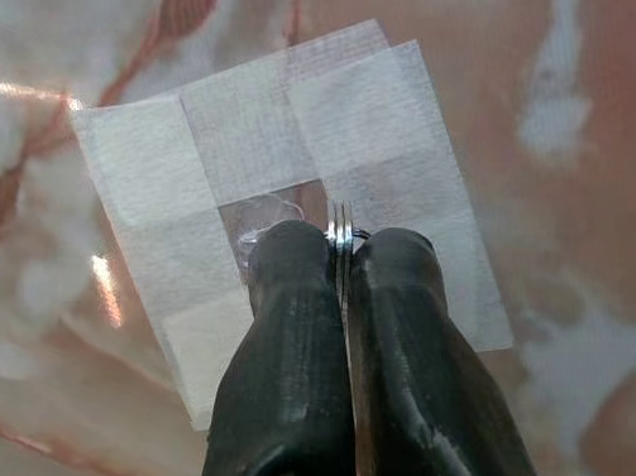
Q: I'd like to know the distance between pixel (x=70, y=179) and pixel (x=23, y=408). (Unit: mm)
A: Estimated: 94 mm.
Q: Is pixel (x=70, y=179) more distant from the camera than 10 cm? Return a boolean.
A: True
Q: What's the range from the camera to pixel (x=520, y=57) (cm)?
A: Its depth is about 12.9 cm.
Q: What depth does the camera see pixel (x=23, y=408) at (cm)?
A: It's 18.9 cm away.
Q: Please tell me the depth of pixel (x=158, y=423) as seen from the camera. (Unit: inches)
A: The depth is 7.1 in.
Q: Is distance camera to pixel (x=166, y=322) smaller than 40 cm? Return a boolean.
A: True
